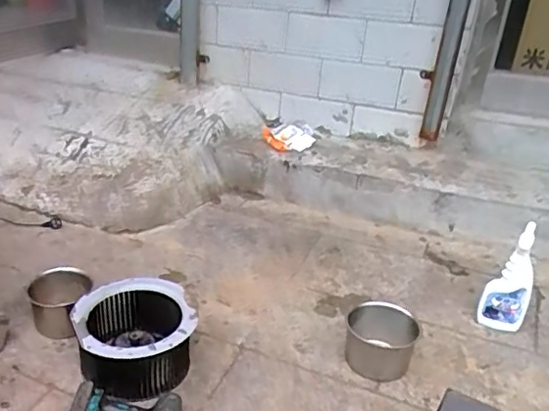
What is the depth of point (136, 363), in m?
1.157
